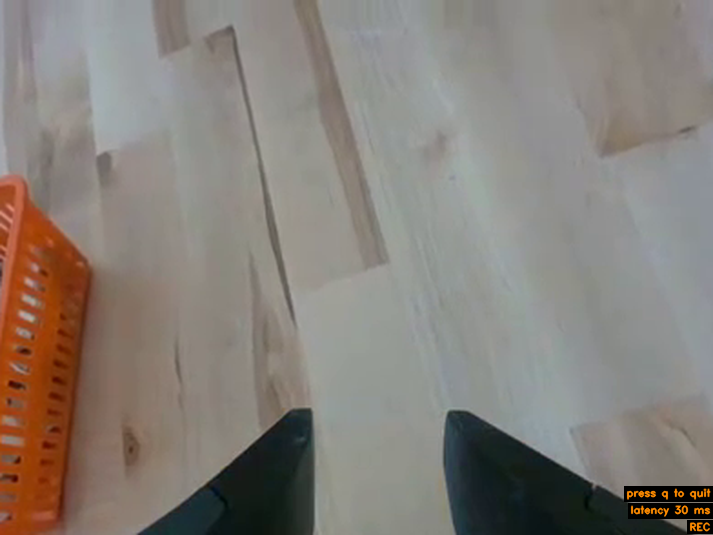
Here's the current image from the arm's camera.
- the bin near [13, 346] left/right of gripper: left
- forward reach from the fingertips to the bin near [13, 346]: 113 millimeters
